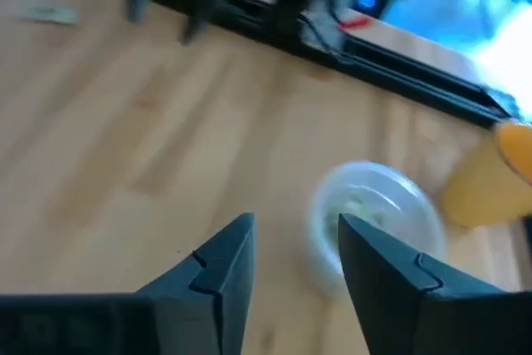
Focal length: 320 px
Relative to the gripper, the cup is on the right.
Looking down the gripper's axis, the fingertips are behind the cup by 0.169 m.
